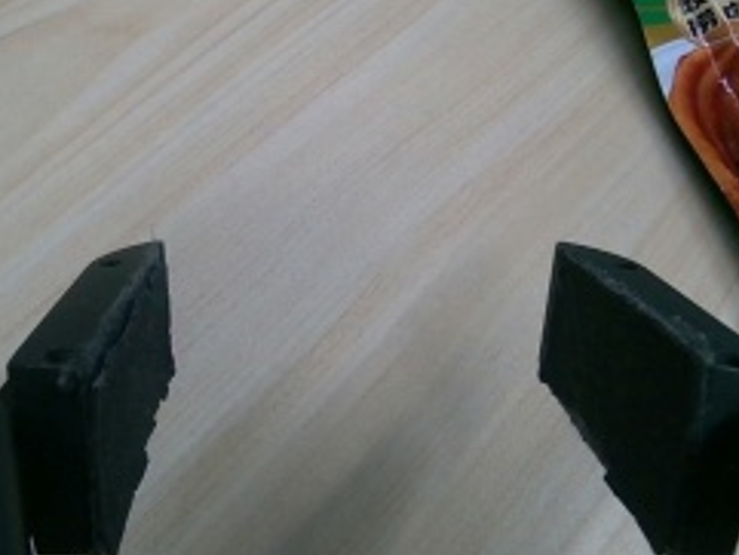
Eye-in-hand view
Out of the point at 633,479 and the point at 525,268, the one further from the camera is the point at 525,268.
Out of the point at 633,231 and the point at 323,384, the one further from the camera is the point at 633,231.
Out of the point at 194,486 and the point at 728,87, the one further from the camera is the point at 728,87.
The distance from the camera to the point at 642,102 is 0.184 m.
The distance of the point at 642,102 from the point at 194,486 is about 0.149 m.
